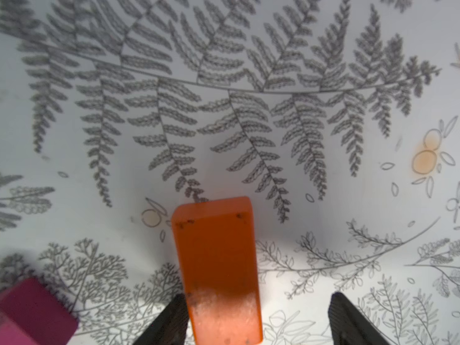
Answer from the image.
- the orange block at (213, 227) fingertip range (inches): 1.8
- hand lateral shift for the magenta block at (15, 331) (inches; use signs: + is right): -3.4
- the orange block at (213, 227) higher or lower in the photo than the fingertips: higher
